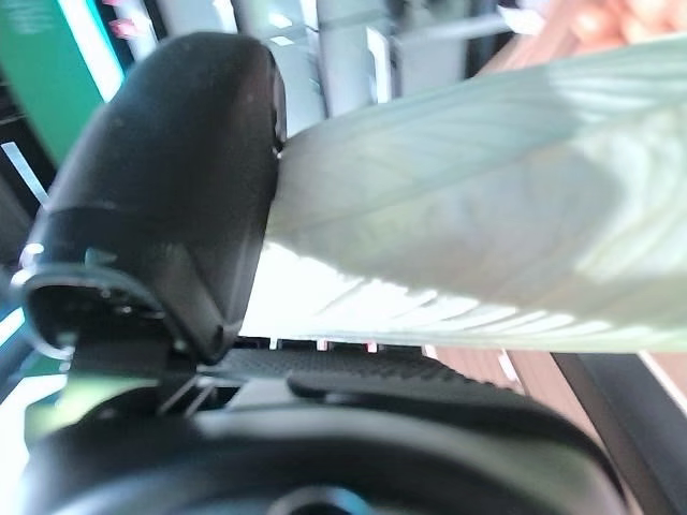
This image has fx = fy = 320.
I need to know: is pixel (115, 222) over 8cm from the camera? Answer yes or no.

no

